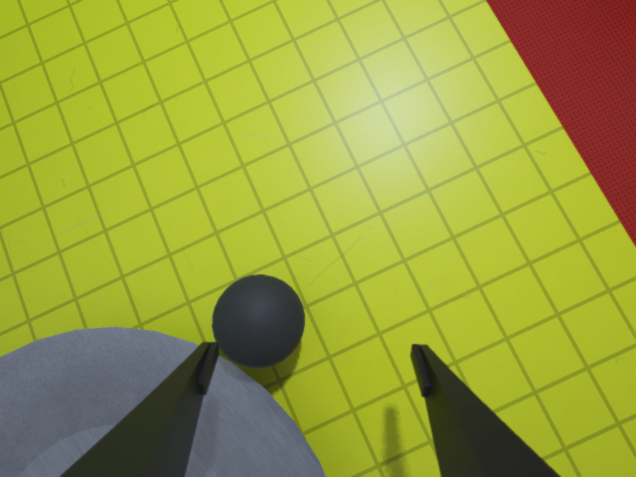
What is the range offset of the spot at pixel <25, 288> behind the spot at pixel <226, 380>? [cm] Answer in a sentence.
The spot at pixel <25, 288> is 2.9 cm farther back.
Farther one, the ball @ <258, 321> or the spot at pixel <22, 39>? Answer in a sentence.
The farther one is the spot at pixel <22, 39>.
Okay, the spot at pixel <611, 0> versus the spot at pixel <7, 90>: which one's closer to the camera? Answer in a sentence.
I'd say the spot at pixel <7, 90>.
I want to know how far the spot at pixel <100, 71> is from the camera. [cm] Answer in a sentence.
The spot at pixel <100, 71> sits about 21.9 cm away.
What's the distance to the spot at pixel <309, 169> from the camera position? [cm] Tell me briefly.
About 20.3 cm.
